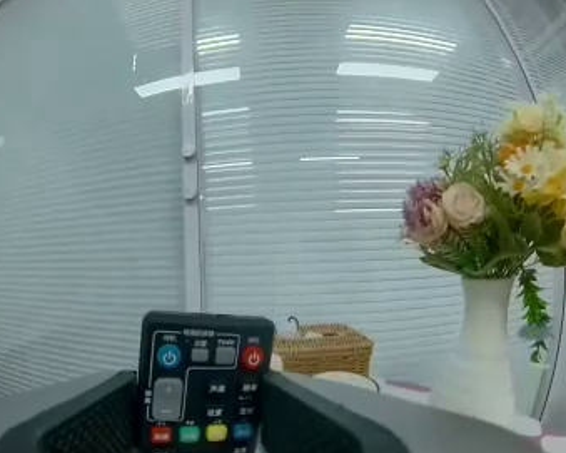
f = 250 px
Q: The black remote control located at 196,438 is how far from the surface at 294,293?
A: 45.3 cm
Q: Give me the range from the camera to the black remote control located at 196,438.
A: 7.3 cm
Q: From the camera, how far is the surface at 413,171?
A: 58.0 cm
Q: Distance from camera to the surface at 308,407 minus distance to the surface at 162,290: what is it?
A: -43.0 cm
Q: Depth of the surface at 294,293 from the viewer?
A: 51.9 cm
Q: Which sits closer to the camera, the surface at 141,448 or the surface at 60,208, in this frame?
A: the surface at 141,448
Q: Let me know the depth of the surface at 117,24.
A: 56.6 cm
